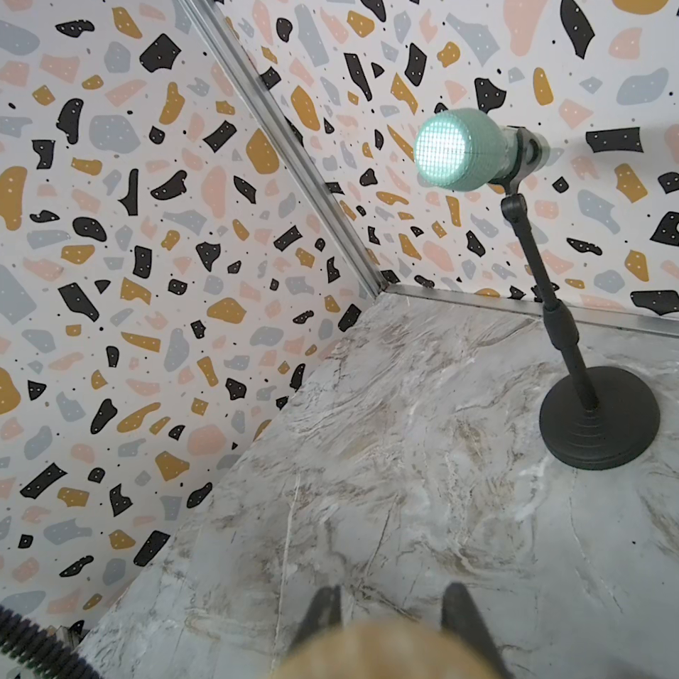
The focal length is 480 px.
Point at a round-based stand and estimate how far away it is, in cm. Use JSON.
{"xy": [594, 440], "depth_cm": 46.6}
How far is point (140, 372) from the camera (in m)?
0.742
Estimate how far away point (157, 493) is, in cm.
77.9
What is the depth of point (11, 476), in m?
0.662
